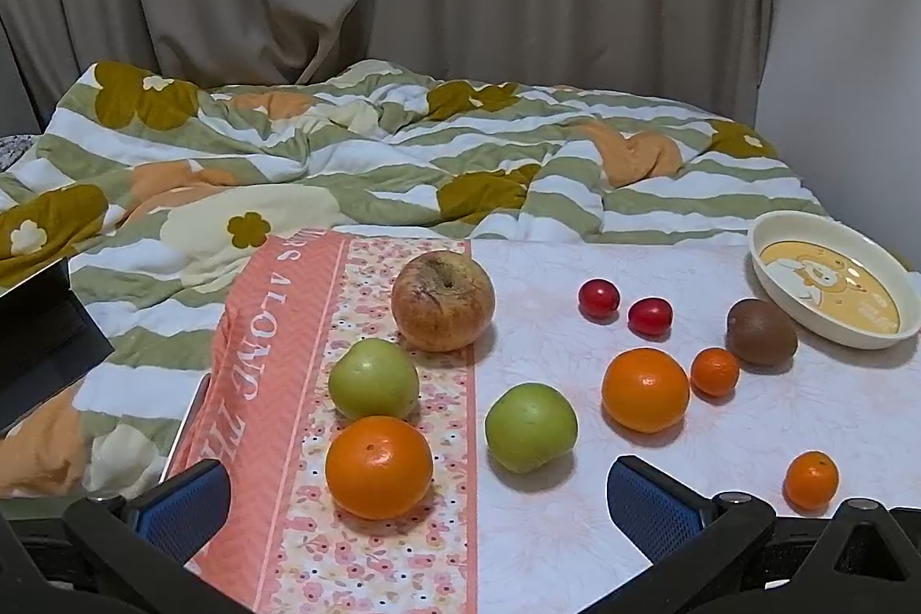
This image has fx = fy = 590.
Which way, leftward or rightward in the camera's view, must the orange seen at (379, 469) be slid to knock into the black laptop?
Leftward.
Placing cropped thumbnails of the orange seen at (379, 469) and the black laptop side by side in their original left-to-right order, which would be at the right end, the orange seen at (379, 469) or the black laptop?
The orange.
In a depth image where larger numbers mean farther from the camera, which would have the larger value, the orange seen at (379, 469) or the black laptop?
The black laptop.
